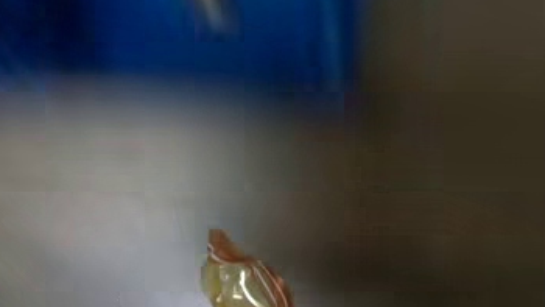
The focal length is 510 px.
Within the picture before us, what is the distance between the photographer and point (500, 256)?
0.192 metres

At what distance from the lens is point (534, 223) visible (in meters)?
0.192

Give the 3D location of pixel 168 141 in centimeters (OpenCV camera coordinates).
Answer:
(-4.0, -0.5, 19.4)

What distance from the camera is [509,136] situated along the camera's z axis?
0.636 ft

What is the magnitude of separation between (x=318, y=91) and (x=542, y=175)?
0.088 metres

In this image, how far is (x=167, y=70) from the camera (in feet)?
0.639

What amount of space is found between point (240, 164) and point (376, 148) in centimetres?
5.1

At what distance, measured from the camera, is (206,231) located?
0.631ft

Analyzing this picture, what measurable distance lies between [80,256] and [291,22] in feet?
0.395

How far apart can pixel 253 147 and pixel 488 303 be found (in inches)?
4.12

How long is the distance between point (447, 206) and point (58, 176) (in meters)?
0.148

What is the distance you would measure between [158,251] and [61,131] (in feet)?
0.196

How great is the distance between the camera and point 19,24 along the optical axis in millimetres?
194

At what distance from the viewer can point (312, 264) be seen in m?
0.191

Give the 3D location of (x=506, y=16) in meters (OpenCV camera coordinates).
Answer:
(0.086, -0.051, 0.196)

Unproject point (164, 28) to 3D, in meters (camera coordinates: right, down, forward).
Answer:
(-0.042, -0.048, 0.195)

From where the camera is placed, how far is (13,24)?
194 mm

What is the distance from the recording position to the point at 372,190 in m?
0.193
